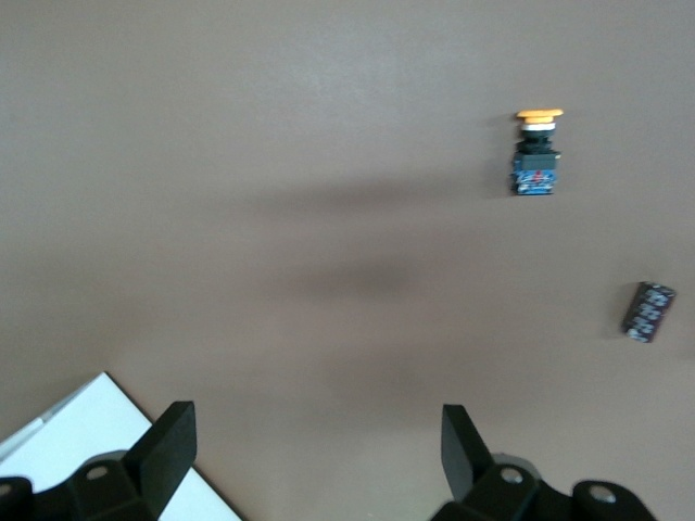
how far is the spot at pixel column 443, row 165 from the spot at pixel column 90, row 255 in real life
[A] 213mm [B] 406mm
[B] 406mm
Looking at this photo, what's the depth of the spot at pixel column 536, row 237?
[A] 451mm [B] 239mm
[A] 451mm
Range to the spot at pixel column 582, row 452?
[A] 534mm [B] 87mm [C] 292mm [D] 159mm
[A] 534mm
Of the spot at pixel column 443, row 165 and the spot at pixel column 357, row 493, which one is farther from the camera?
[A] the spot at pixel column 357, row 493 [B] the spot at pixel column 443, row 165
[A] the spot at pixel column 357, row 493
I need to know if the spot at pixel column 49, row 326 is closer than 270mm to the camera.
[A] Yes [B] No
[B] No
Work out how far the spot at pixel column 90, row 255 is from the camera's viewpoint.
[A] 115mm [B] 477mm [C] 234mm
[B] 477mm
Not the pixel distance, the real one: how far is the spot at pixel column 582, row 452 from the spot at pixel column 357, row 493?
[A] 299mm [B] 117mm [C] 187mm [D] 478mm
[A] 299mm
please estimate depth for the spot at pixel column 547, row 379
[A] 753mm [B] 504mm
[B] 504mm
